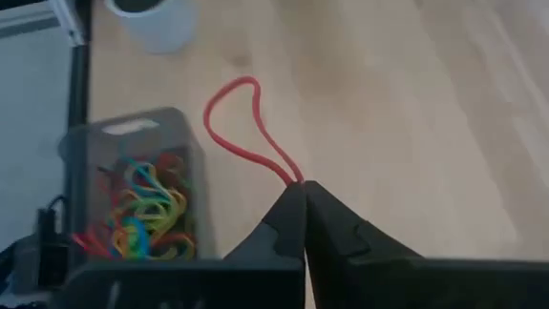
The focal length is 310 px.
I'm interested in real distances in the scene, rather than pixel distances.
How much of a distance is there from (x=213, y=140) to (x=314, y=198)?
0.303 meters

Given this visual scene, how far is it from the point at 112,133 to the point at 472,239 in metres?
0.397

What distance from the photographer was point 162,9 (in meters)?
0.362

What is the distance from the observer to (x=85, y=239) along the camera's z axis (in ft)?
1.021

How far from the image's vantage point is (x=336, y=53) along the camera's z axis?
412 mm

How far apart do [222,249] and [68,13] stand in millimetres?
392

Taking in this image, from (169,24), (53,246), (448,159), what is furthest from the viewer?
(169,24)

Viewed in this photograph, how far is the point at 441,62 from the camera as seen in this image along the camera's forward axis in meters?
0.397

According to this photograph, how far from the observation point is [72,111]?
1.333ft

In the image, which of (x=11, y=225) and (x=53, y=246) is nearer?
(x=53, y=246)

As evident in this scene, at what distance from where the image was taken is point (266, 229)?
0.072 metres

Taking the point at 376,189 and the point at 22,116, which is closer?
the point at 376,189

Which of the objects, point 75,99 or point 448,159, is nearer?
point 448,159

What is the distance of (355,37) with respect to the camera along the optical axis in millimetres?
418

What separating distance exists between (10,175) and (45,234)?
12.6 cm

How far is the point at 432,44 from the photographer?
1.334ft

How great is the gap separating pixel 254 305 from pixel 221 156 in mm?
345

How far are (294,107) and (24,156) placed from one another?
0.353 metres

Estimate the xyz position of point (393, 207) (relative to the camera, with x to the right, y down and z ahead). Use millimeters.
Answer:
(130, 58, 342)

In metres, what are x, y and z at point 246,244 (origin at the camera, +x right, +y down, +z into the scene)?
(-0.006, 0.019, 0.065)

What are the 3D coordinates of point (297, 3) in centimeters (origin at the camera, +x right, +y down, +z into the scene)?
(3.3, -21.7, 44.4)

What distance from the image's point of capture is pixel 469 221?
33.2 centimetres

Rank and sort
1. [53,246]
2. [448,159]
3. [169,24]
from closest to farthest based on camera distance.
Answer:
[53,246] < [448,159] < [169,24]
